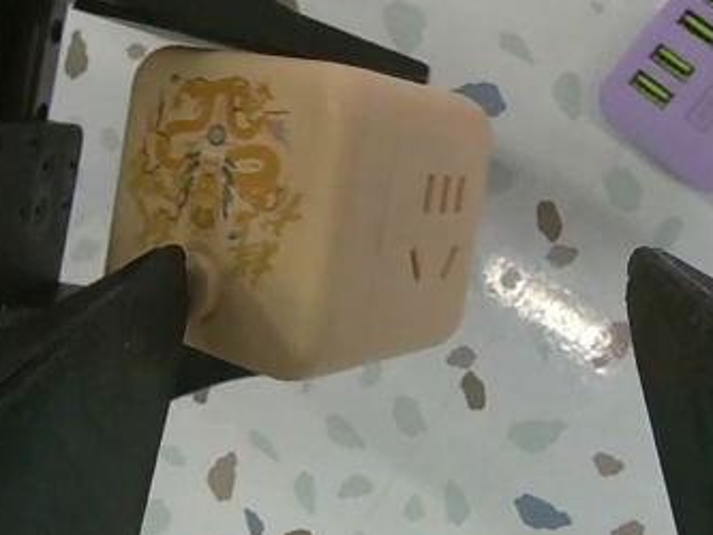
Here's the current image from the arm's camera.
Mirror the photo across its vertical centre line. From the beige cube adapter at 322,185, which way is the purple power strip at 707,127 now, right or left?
Left.
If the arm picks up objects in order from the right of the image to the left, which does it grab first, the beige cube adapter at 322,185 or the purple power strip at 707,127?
The purple power strip.
